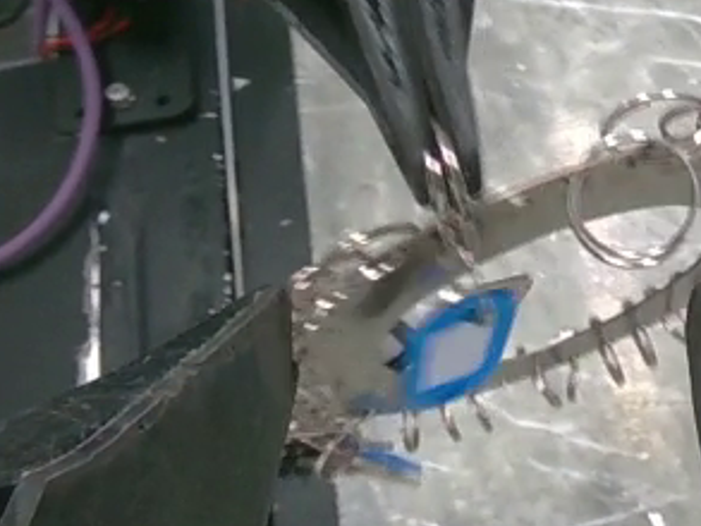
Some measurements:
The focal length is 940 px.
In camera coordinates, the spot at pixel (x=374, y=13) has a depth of fifteen centimetres.
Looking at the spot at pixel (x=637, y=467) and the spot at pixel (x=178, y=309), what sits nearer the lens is the spot at pixel (x=637, y=467).
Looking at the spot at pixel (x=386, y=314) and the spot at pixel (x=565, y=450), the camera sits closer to the spot at pixel (x=386, y=314).
